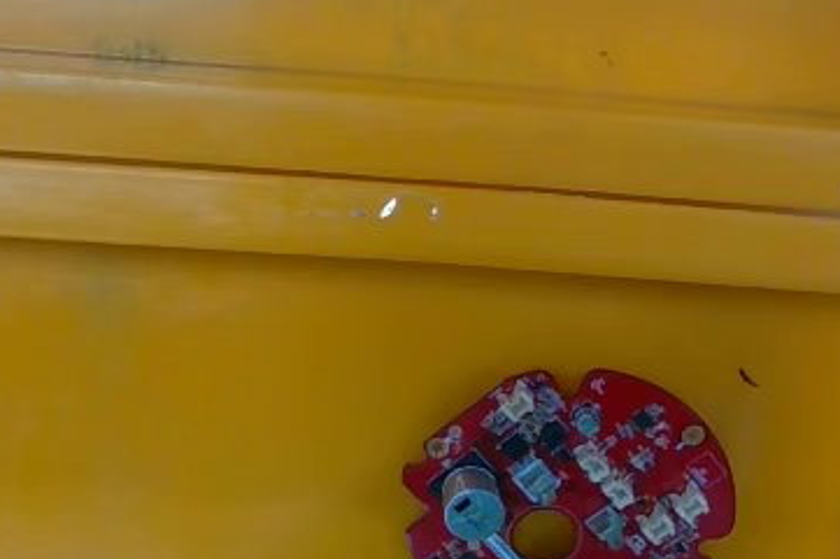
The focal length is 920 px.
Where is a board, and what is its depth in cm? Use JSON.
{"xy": [571, 513], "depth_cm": 26.1}
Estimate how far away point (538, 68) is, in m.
0.232
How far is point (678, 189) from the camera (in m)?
0.179
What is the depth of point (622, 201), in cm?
18.0
